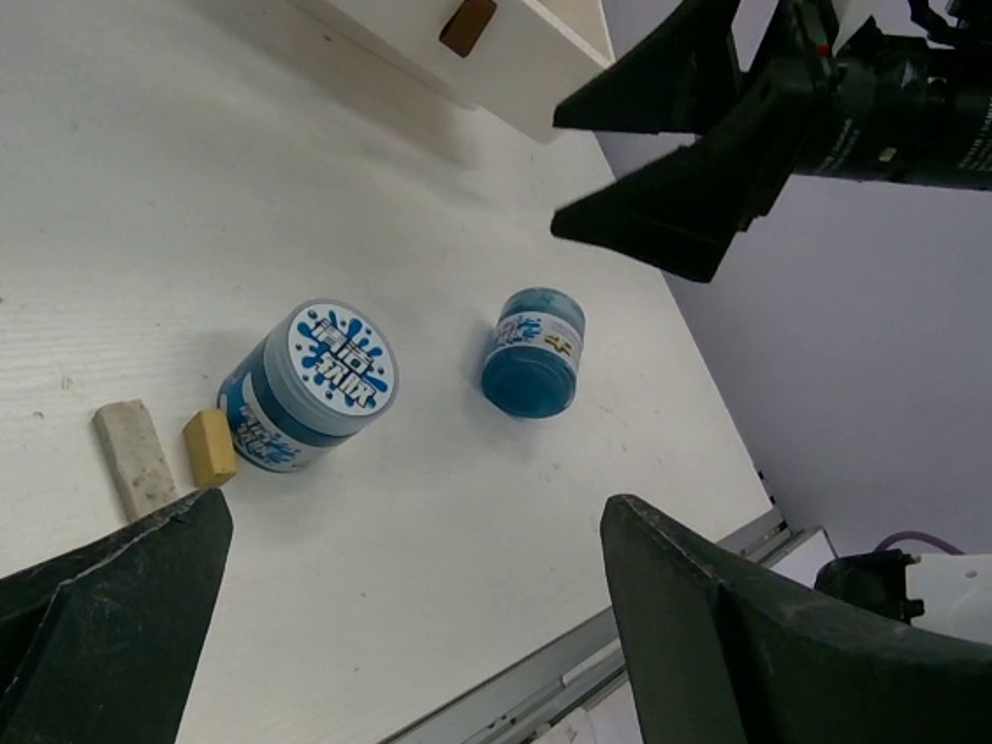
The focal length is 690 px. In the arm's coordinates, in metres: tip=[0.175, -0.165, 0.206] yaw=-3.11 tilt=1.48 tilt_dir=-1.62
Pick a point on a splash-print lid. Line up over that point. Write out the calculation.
Splash-print lid: at (331, 359)
Going straight down, the gripper lands at: (114, 667)
Offset right in the image ≈ 0.041 m
Offset up in the image ≈ 0.131 m
Image right, in the arm's axes = (cos(yaw), sin(yaw)) = (cos(-3.11), sin(-3.11)) = (-1.000, -0.032)
Image up, in the arm's axes = (-sin(yaw), cos(yaw)) = (0.032, -1.000)
Move = offset right · image right + offset up · image up = 0.041 · (-1.000, -0.032) + 0.131 · (0.032, -1.000) = (-0.037, -0.132) m
Goal = tip + move = (0.175, -0.165) + (-0.037, -0.132) = (0.138, -0.297) m
Distance to move = √((-0.037)² + (-0.132)²) = 0.137 m
Lined up to begin with (within 0.02 m)? 0.137 ≥ 0.02, so no
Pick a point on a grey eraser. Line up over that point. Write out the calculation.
Grey eraser: at (124, 423)
Going straight down, the gripper lands at: (114, 667)
Offset right in the image ≈ -0.025 m
Offset up in the image ≈ 0.098 m
Image right, in the arm's axes = (cos(yaw), sin(yaw)) = (cos(-3.11), sin(-3.11)) = (-1.000, -0.032)
Image up, in the arm's axes = (-sin(yaw), cos(yaw)) = (0.032, -1.000)
Move = offset right · image right + offset up · image up = -0.025 · (-1.000, -0.032) + 0.098 · (0.032, -1.000) = (0.028, -0.097) m
Goal = tip + move = (0.175, -0.165) + (0.028, -0.097) = (0.203, -0.262) m
Distance to move = √(0.028² + (-0.097)²) = 0.101 m
Lined up to begin with (within 0.02 m)? 0.101 ≥ 0.02, so no
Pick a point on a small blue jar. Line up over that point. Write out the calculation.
Small blue jar: at (530, 373)
Going straight down, the gripper lands at: (114, 667)
Offset right in the image ≈ 0.201 m
Offset up in the image ≈ 0.213 m
Image right, in the arm's axes = (cos(yaw), sin(yaw)) = (cos(-3.11), sin(-3.11)) = (-1.000, -0.032)
Image up, in the arm's axes = (-sin(yaw), cos(yaw)) = (0.032, -1.000)
Move = offset right · image right + offset up · image up = 0.201 · (-1.000, -0.032) + 0.213 · (0.032, -1.000) = (-0.194, -0.219) m
Goal = tip + move = (0.175, -0.165) + (-0.194, -0.219) = (-0.019, -0.384) m
Distance to move = √((-0.194)² + (-0.219)²) = 0.293 m
Lined up to begin with (within 0.02 m)? 0.293 ≥ 0.02, so no
